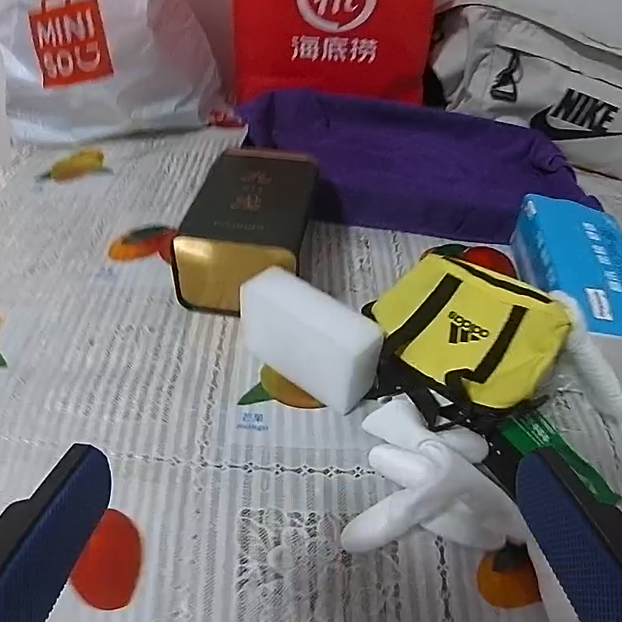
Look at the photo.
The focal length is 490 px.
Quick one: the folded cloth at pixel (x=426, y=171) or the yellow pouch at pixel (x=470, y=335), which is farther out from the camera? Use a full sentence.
In this photo, of the yellow pouch at pixel (x=470, y=335) and the folded cloth at pixel (x=426, y=171), the more distant one is the folded cloth.

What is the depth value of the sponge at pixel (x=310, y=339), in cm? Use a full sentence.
The sponge at pixel (x=310, y=339) is at a depth of 25.8 cm.

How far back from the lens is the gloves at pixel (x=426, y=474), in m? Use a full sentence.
Along the camera's viewing axis, the gloves at pixel (x=426, y=474) is 0.205 m out.

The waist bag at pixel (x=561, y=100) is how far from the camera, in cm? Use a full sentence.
The camera is separated from the waist bag at pixel (x=561, y=100) by 49.2 cm.

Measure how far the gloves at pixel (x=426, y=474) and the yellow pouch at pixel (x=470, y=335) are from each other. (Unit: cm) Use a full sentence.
A string stretched from the gloves at pixel (x=426, y=474) to the yellow pouch at pixel (x=470, y=335) would measure 8.8 cm.

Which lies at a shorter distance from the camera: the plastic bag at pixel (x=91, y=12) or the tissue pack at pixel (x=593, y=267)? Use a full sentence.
Out of the plastic bag at pixel (x=91, y=12) and the tissue pack at pixel (x=593, y=267), closest to the camera is the tissue pack.

